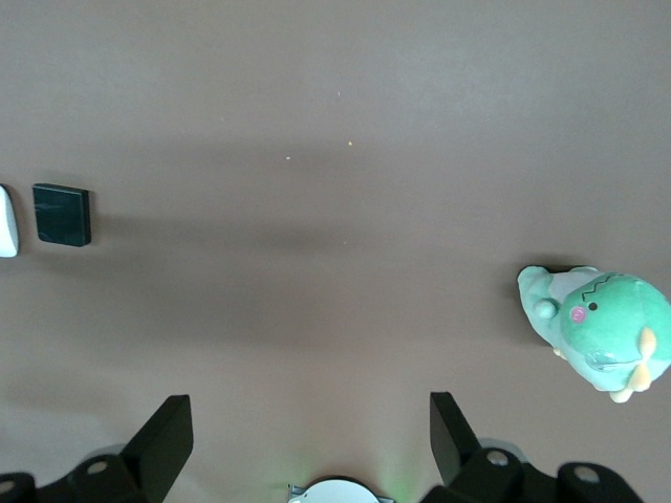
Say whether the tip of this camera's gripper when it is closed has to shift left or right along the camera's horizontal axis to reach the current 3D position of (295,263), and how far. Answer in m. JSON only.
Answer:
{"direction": "left", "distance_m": 0.050}

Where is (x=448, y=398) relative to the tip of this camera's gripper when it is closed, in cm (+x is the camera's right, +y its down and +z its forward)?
(4.9, -1.0, -2.5)

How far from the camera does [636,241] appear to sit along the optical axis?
524 mm

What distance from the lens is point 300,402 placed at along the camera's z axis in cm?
65.9

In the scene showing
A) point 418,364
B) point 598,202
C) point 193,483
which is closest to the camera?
point 598,202

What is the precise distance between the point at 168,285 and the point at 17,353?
1.052ft

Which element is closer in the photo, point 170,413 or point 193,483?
point 170,413

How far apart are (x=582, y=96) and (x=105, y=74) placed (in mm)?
593

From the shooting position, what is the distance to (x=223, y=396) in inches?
26.37

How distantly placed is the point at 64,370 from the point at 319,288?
47.3cm

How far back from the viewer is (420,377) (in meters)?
0.622

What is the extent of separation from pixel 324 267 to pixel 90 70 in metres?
0.399

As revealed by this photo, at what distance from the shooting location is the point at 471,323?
58.4cm

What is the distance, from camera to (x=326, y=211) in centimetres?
55.1

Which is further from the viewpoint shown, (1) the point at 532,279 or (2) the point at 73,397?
(2) the point at 73,397

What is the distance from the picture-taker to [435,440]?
0.460 ft

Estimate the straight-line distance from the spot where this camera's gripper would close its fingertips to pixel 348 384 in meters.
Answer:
0.497

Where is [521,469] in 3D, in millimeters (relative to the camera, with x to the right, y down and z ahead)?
(46, 54, 100)

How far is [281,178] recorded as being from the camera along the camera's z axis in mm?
542

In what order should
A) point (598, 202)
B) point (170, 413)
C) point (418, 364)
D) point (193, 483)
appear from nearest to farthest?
point (170, 413) < point (598, 202) < point (418, 364) < point (193, 483)

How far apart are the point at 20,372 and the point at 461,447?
83.8cm

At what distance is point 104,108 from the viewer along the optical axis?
53.3cm

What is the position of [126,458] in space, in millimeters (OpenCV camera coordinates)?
(-60, 58, 114)

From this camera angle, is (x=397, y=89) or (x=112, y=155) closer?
(x=397, y=89)

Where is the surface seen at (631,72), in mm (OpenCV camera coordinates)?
(338, -208, 463)

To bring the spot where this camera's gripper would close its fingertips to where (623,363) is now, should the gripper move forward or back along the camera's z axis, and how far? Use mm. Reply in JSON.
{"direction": "forward", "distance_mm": 226}

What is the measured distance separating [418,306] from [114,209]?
0.458m
